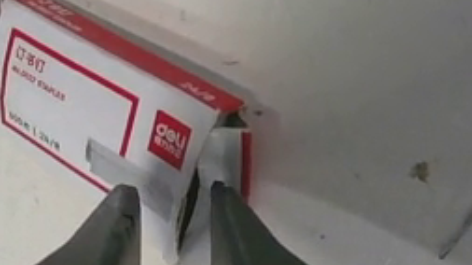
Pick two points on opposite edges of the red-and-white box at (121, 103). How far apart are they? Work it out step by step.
Physical size: about 3.5 cm
Endpoints: (77, 177), (154, 51)
Apparent size = sqrt((154 - 77)^2 + (177 - 51)^2) = 148 px
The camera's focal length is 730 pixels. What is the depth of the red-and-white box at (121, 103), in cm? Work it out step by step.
Distance from the camera = focal length * physical size / apparent size = 730 * 3.5 / 148 = 17.3 cm
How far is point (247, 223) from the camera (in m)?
0.120
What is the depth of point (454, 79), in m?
0.123
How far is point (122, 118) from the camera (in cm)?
15.7
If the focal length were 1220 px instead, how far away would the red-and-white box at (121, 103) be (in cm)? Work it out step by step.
Distance from the camera = focal length * physical size / apparent size = 1220 * 3.5 / 148 = 28.9 cm
